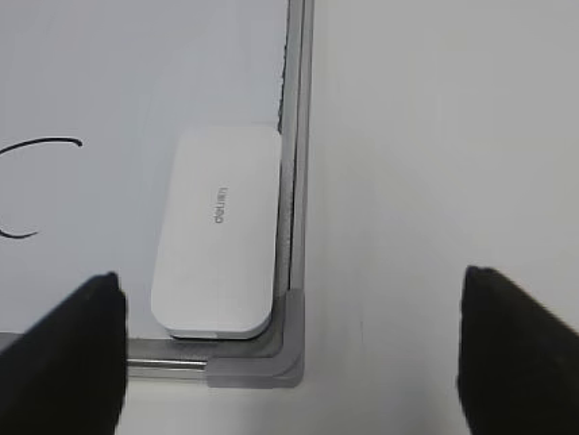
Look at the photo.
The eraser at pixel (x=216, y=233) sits 14.8 inches from the camera.
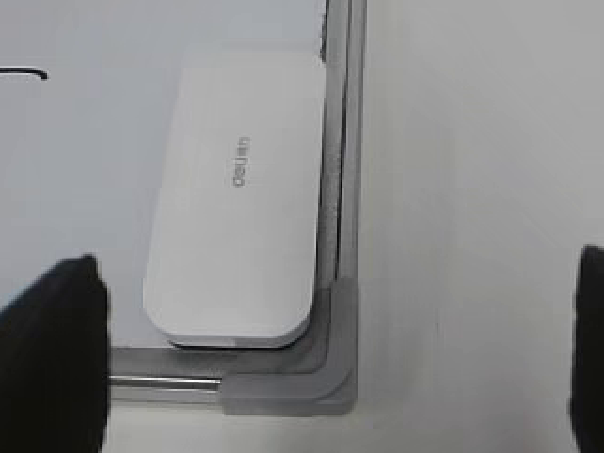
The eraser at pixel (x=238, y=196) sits 14.6 inches from the camera.
